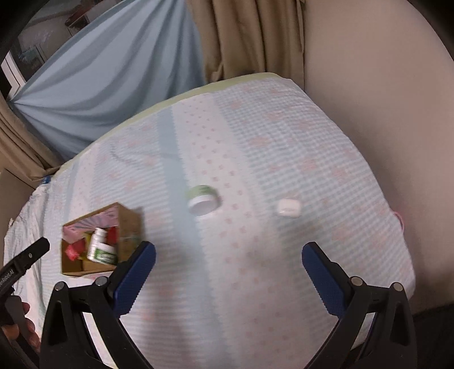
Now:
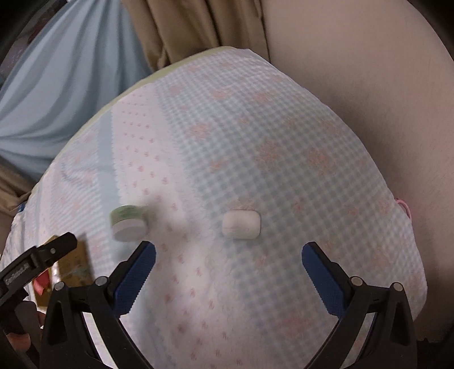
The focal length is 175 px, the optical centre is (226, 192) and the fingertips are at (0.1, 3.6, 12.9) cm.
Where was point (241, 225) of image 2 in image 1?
[289, 208]
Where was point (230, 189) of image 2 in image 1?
[282, 185]
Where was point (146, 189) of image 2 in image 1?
[215, 177]
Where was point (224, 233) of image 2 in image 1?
[277, 212]
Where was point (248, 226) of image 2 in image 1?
[294, 209]
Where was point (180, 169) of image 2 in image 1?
[245, 167]
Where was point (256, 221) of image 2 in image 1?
[299, 206]
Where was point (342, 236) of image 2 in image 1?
[352, 223]
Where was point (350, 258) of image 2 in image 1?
[357, 238]
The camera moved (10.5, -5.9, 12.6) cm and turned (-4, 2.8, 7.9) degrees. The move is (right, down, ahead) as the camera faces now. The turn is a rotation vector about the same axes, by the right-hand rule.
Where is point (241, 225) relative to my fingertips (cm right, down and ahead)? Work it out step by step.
Same point in image 1: (289, 208)
Lens distortion: too large to triangulate
Depth ≈ 25.6 cm
Right of the camera = (x − centre x) × depth / focal length = (241 − 226) × 25.6 / 175 = 2.2 cm
Down from the camera = (y − centre y) × depth / focal length = (225 − 192) × 25.6 / 175 = 4.8 cm
Offset = (right, down, depth) − fingertips = (2.2, 4.8, 25.6) − (0.1, 3.6, 12.9) = (2.1, 1.2, 12.7) cm
Between the fingers? no
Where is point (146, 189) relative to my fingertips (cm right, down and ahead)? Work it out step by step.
Same point in image 1: (215, 177)
Lens distortion: too large to triangulate
Depth ≈ 33.3 cm
Right of the camera ≈ -16.3 cm
Down from the camera ≈ -0.5 cm
Offset = (right, down, depth) − fingertips = (-16.3, -0.5, 33.3) − (0.1, 3.6, 12.9) = (-16.4, -4.1, 20.4) cm
Between the fingers? no
